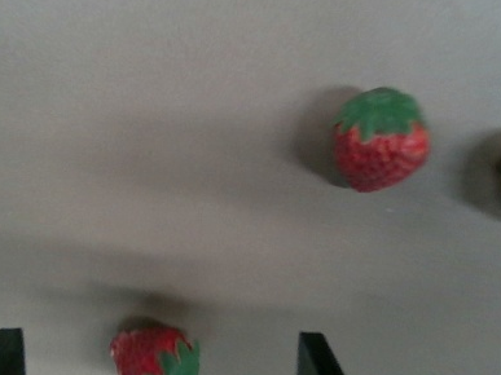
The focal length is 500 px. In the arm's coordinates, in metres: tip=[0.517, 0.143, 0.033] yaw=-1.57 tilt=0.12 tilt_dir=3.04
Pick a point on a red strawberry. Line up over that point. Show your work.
Red strawberry: at (157, 361)
Where the gripper would land: (172, 286)
Error right in the image ≈ -0.005 m
Error up in the image ≈ -0.020 m
Image right, in the arm's axes = (cos(yaw), sin(yaw)) = (cos(-1.57), sin(-1.57)) = (0.001, -1.000)
Image up, in the arm's axes = (-sin(yaw), cos(yaw)) = (1.000, 0.001)
Move = error right · image right + error up · image up = -0.005 · (0.001, -1.000) + (-0.020) · (1.000, 0.001) = (-0.020, 0.005) m
New position = tip + move = (0.517, 0.143) + (-0.020, 0.005) = (0.497, 0.148) m
Distance to move = √((-0.020)² + 0.005²) = 0.021 m
Lined up to begin with (within 0.02 m)? 0.021 ≥ 0.02, so no
